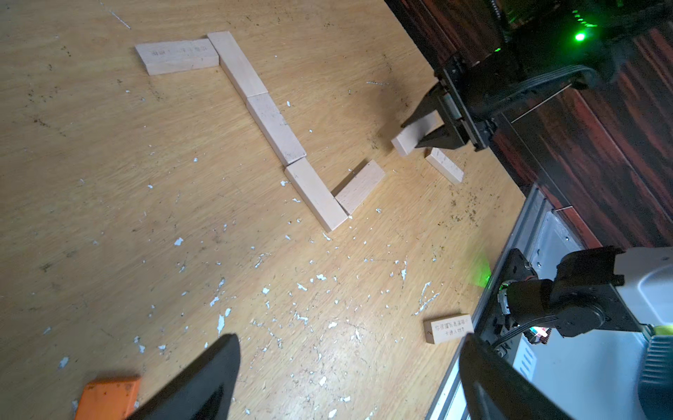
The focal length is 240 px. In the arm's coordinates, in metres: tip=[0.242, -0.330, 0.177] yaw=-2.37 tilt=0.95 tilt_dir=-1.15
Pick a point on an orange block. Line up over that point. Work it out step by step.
Orange block: at (108, 397)
Spot straight below the gripper: (270, 329)
Offset right in the image ≈ -0.108 m
Offset up in the image ≈ -0.038 m
Image right, in the arm's axes = (cos(yaw), sin(yaw)) = (cos(-2.37), sin(-2.37)) = (-0.717, -0.697)
Image up, in the arm's axes = (-sin(yaw), cos(yaw)) = (0.697, -0.717)
Move = offset right × image right + offset up × image up = -0.108 × (-0.717, -0.697) + (-0.038) × (0.697, -0.717) = (0.051, 0.103) m
New position = tip + move = (0.242, -0.330) + (0.051, 0.103) = (0.293, -0.227) m
Distance to move = √(0.051² + 0.103²) = 0.115 m
Lined up before the move (within 0.02 m)? 0.115 ≥ 0.02, so no
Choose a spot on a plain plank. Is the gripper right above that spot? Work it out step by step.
Plain plank: at (351, 196)
Spot straight below the gripper: (270, 329)
Offset right in the image ≈ 0.081 m
Offset up in the image ≈ 0.147 m
Image right, in the arm's axes = (cos(yaw), sin(yaw)) = (cos(-2.37), sin(-2.37)) = (-0.717, -0.697)
Image up, in the arm's axes = (-sin(yaw), cos(yaw)) = (0.697, -0.717)
Move = offset right × image right + offset up × image up = 0.081 × (-0.717, -0.697) + 0.147 × (0.697, -0.717) = (0.044, -0.162) m
New position = tip + move = (0.242, -0.330) + (0.044, -0.162) = (0.286, -0.492) m
Distance to move = √(0.044² + (-0.162)²) = 0.168 m
Lined up (within 0.02 m)? 0.168 ≥ 0.02, so no
